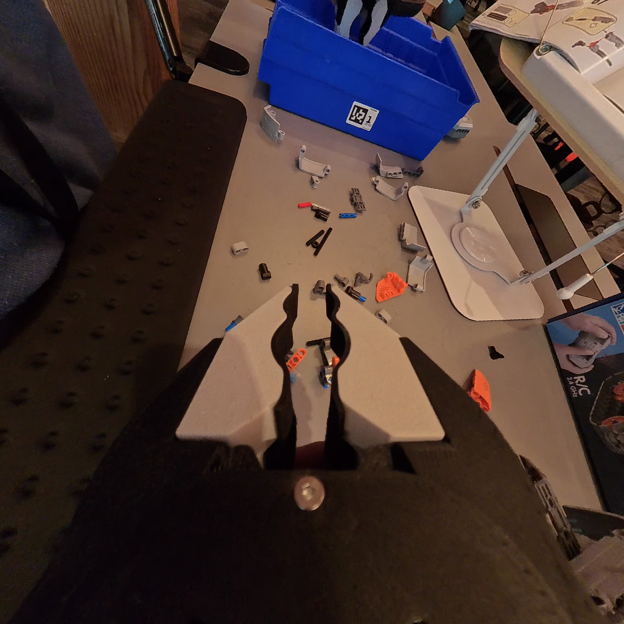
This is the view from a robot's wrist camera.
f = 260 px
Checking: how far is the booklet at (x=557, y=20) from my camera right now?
Depth: 244 millimeters.
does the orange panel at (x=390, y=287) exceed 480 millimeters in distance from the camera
No.
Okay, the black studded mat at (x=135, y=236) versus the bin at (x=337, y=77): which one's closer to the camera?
The black studded mat is closest.
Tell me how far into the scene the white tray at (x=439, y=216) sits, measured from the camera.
Estimated at 388 millimeters.
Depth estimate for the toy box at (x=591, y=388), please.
Around 292 millimeters.
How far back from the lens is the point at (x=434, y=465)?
Roughly 58 millimeters.
